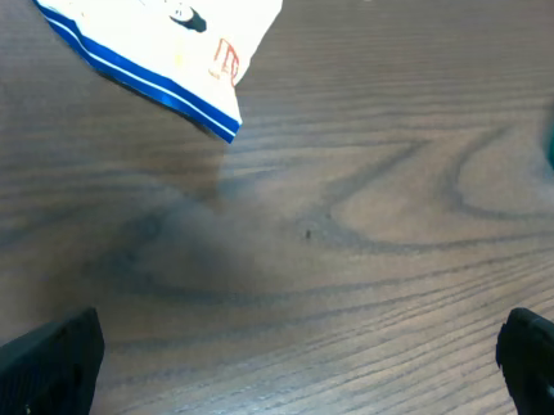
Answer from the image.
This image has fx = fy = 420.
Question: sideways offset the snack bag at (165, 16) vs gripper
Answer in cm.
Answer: Around 6.0 centimetres to the left.

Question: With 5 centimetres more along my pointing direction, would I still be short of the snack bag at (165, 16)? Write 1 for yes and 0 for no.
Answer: 1

